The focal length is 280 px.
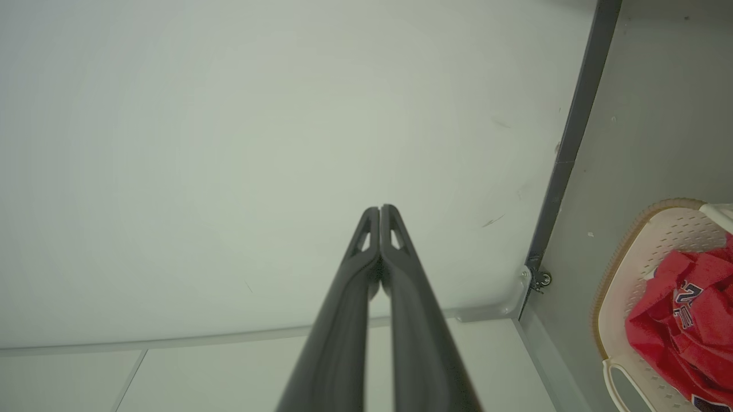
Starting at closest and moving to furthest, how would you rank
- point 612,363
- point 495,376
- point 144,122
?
point 612,363, point 144,122, point 495,376

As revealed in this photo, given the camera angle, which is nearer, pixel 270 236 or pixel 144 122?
pixel 144 122

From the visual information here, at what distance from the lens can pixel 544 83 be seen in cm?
53.6

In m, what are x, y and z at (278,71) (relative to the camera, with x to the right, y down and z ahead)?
(-0.153, -0.226, 0.474)

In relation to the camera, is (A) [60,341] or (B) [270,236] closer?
(B) [270,236]

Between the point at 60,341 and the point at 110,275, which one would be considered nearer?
the point at 110,275

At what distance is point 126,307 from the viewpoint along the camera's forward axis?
781 mm

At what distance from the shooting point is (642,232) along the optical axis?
0.342 metres

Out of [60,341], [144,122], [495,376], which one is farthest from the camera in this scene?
[60,341]

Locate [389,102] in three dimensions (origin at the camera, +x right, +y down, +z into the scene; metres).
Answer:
(0.041, -0.192, 0.529)

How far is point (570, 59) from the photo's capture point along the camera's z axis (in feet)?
1.687

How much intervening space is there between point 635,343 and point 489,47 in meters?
0.526

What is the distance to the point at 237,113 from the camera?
0.507 meters

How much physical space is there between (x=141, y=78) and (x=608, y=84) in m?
0.842

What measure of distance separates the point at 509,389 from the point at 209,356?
33.44 inches

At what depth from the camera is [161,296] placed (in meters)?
0.767

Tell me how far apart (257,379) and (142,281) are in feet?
1.342

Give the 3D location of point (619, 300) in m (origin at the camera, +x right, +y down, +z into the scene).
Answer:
(0.381, 0.146, 0.416)

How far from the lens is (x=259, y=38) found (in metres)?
0.442

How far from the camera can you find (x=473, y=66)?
0.508 metres

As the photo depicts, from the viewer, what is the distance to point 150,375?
0.788 m

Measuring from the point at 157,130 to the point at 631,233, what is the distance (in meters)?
0.764

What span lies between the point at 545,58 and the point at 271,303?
0.883 m
